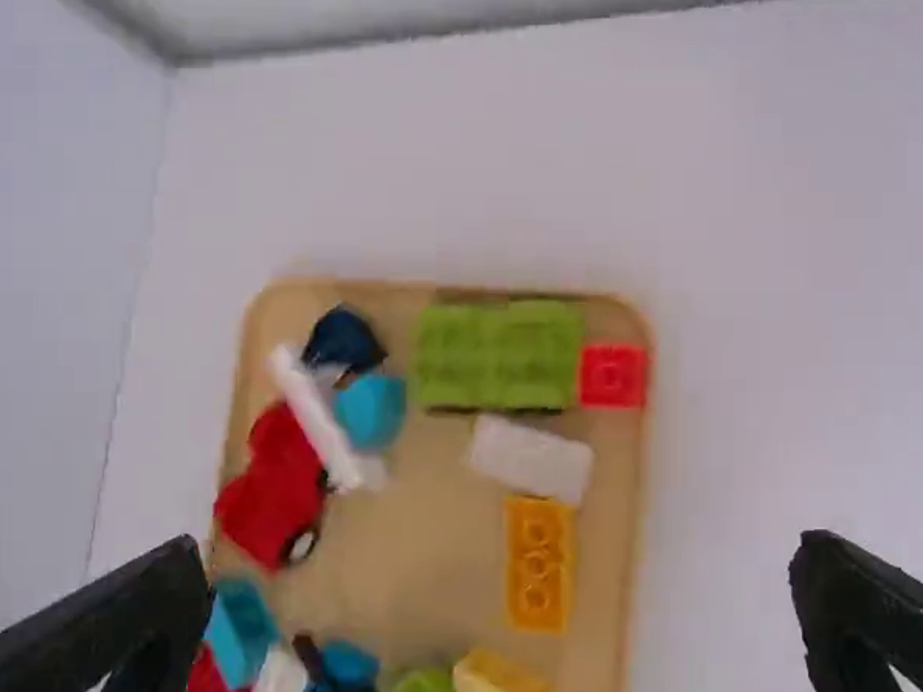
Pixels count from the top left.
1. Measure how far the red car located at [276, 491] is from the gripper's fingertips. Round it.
Roughly 29 centimeters
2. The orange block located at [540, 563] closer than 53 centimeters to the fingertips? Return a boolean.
True
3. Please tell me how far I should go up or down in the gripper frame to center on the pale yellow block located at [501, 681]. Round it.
Down: 21 centimeters
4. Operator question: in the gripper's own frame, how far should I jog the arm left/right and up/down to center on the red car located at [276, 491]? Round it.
Left: 13 centimeters; down: 16 centimeters
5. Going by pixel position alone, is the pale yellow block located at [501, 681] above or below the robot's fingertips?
Below
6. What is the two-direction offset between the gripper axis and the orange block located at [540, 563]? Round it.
Right: 2 centimeters; down: 16 centimeters
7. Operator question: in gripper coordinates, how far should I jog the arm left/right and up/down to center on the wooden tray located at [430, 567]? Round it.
Left: 4 centimeters; down: 19 centimeters
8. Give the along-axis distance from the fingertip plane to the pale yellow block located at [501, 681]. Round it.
Roughly 13 centimeters
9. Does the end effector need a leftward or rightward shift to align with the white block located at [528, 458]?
Right
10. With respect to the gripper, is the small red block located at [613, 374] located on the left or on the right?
Right
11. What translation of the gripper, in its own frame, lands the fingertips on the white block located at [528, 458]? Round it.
Right: 1 centimeter; down: 12 centimeters; forward: 19 centimeters
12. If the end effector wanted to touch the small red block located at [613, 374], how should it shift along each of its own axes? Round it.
Right: 6 centimeters; down: 7 centimeters; forward: 20 centimeters
